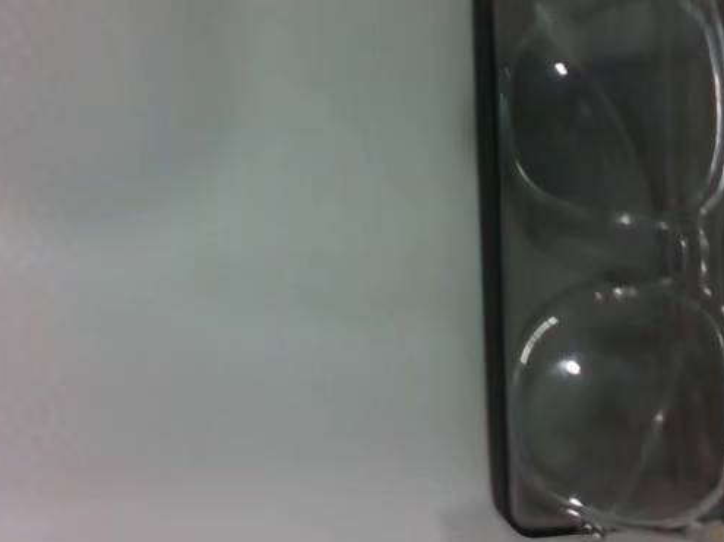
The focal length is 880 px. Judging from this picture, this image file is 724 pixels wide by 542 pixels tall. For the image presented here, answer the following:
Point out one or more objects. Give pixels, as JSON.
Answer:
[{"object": "clear glasses", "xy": [629, 282]}]

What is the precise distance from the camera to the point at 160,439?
231 mm

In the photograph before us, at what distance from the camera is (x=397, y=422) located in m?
0.24

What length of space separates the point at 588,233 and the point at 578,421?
2.00 inches

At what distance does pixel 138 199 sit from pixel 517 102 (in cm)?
10.2

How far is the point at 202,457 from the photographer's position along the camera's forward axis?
232 millimetres

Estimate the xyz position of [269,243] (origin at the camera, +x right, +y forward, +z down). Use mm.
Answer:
(-24, 231, -7)

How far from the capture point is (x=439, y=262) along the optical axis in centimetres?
23.7

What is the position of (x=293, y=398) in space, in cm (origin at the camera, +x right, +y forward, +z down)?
(-1.8, 23.5, 3.4)

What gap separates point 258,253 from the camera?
0.758 ft

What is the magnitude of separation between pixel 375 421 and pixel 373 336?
0.075 ft

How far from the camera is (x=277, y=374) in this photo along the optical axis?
0.23 m

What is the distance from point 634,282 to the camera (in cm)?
23.8

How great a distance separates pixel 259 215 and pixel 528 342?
79mm

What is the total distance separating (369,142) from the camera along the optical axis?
233 mm
